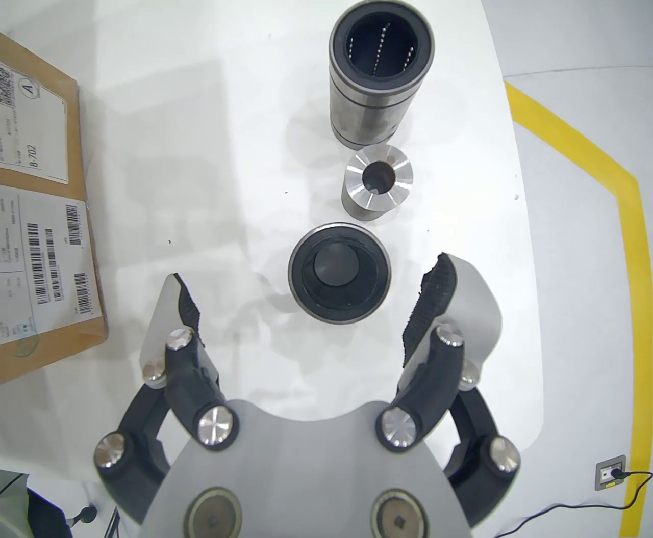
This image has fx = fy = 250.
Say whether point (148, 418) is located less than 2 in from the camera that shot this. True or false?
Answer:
false
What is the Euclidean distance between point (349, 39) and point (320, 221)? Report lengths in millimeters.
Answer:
110 mm
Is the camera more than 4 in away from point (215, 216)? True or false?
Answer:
true
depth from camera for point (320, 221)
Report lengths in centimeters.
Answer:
18.8 cm
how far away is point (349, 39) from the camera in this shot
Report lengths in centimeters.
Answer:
11.9 cm
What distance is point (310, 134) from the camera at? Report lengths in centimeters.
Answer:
18.5 cm
